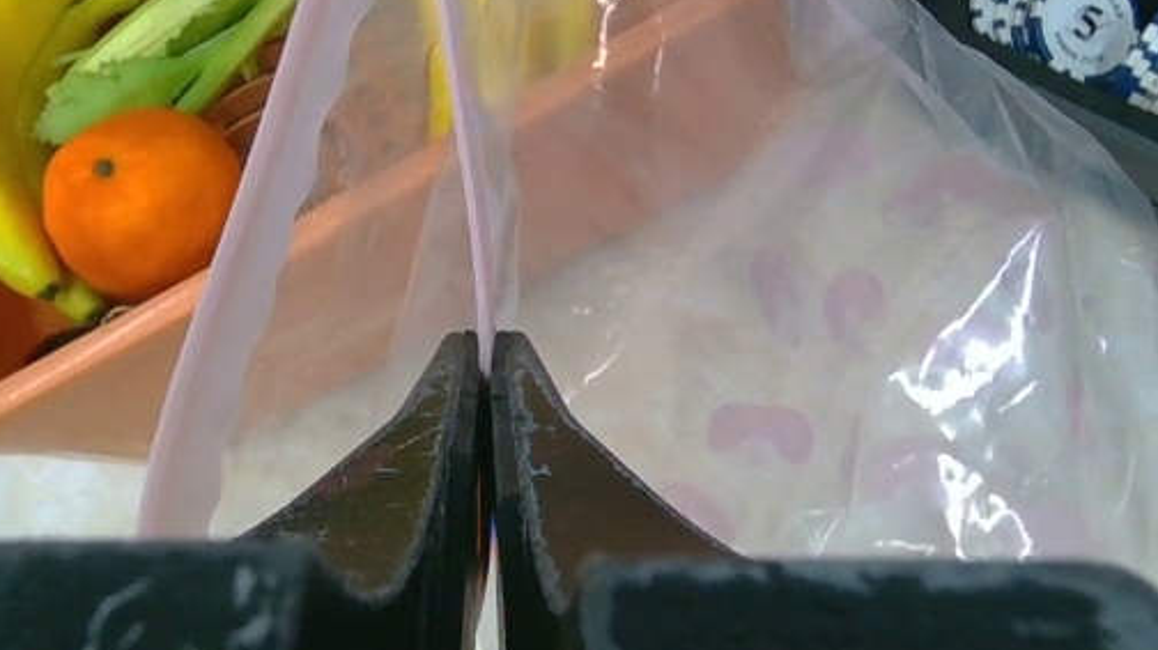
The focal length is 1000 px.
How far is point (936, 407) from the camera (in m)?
0.347
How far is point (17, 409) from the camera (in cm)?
25.1
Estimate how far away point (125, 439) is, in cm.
32.3
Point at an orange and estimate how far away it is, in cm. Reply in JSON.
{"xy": [139, 184], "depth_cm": 36.0}
